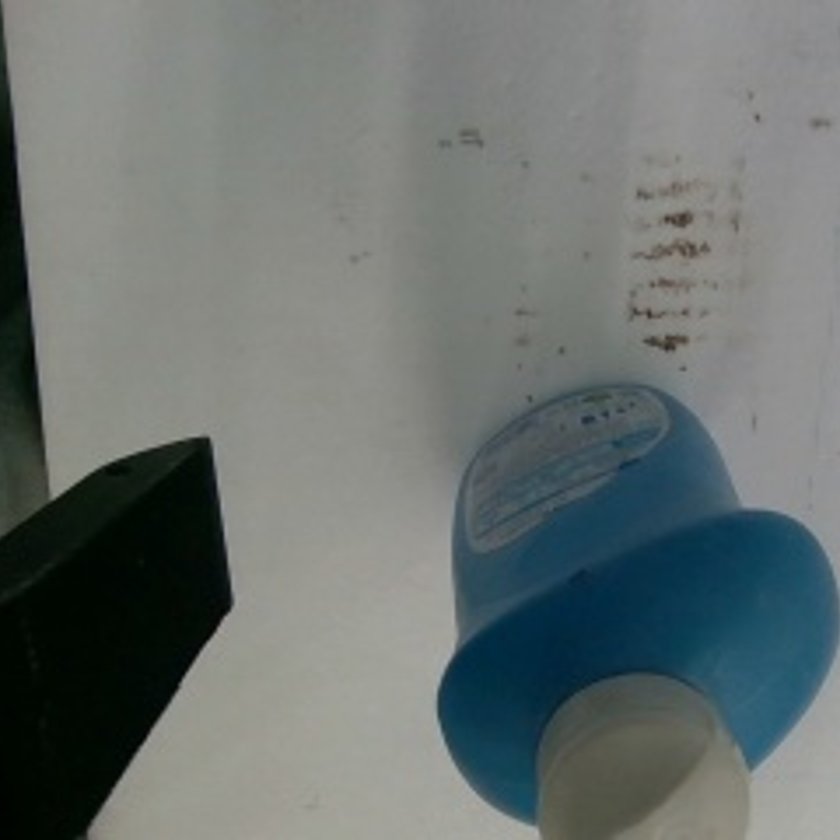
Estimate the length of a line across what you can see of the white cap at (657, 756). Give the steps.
Physical size ≈ 3.0 cm
Edge pixels: (540, 756), (740, 756)
Size in the image = 740 - 540 = 200 px
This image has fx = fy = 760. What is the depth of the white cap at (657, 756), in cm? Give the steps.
Depth = focal length · physical size / size in the image = 760 · 3.0 / 200 = 11.4 cm
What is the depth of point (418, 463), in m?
0.298
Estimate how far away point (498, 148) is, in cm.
27.3
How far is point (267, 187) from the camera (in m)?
0.274
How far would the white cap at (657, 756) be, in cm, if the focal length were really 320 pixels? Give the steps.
Depth = focal length · physical size / size in the image = 320 · 3.0 / 200 = 4.8 cm
